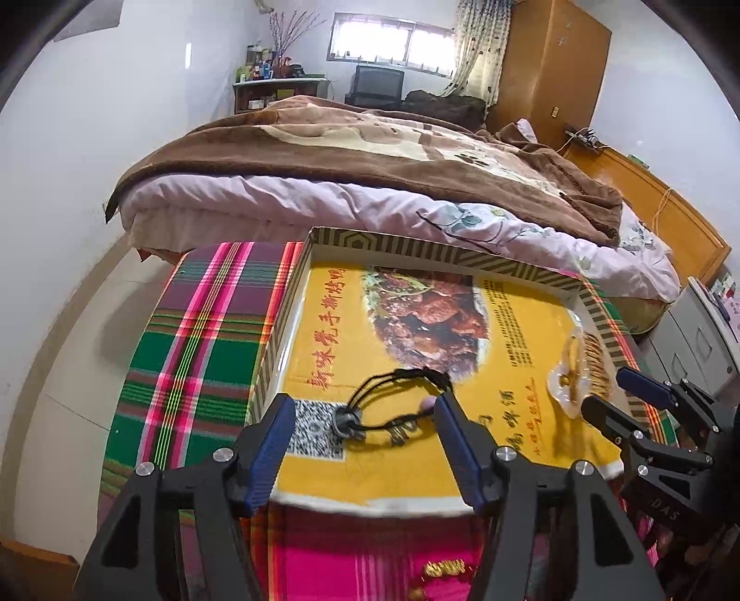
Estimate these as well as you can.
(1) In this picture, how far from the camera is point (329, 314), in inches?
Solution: 9.0 inches
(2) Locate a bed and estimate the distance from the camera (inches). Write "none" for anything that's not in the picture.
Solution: (370, 185), 21.5 inches
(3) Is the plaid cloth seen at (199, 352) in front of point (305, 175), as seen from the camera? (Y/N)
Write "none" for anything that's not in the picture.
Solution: Y
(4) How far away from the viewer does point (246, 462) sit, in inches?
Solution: 2.8 inches
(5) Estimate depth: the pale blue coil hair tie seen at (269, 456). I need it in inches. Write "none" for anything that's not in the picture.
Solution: none
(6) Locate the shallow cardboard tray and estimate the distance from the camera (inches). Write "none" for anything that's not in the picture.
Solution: (416, 245), 10.5 inches
